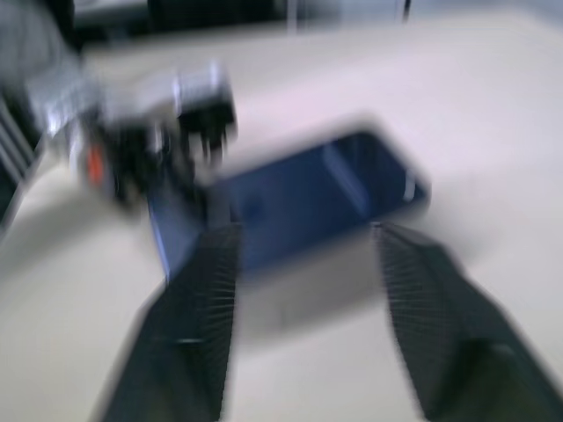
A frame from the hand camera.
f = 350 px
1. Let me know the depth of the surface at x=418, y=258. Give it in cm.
Looks like 7.5 cm.
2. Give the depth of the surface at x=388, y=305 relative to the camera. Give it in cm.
The surface at x=388, y=305 sits about 9.0 cm away.
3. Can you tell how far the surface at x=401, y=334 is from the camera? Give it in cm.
Somewhere near 8.1 cm.
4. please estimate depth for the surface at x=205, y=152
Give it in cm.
It's 27.8 cm away.
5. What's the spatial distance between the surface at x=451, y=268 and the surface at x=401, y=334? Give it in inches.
My estimate is 0.8 in.
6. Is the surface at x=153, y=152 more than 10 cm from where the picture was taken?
yes
